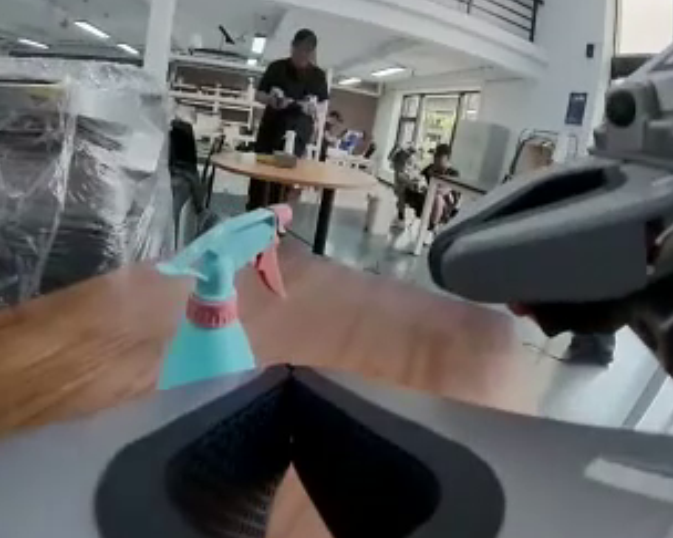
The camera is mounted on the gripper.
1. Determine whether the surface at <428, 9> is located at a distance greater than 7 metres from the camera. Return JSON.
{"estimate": false}
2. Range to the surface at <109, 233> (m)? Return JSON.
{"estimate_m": 0.54}
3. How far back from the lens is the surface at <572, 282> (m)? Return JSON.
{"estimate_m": 0.10}
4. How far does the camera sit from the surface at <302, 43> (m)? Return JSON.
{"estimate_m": 1.87}
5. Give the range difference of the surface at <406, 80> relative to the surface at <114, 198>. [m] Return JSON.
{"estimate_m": 4.52}
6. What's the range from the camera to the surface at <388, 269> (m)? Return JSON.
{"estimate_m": 2.67}
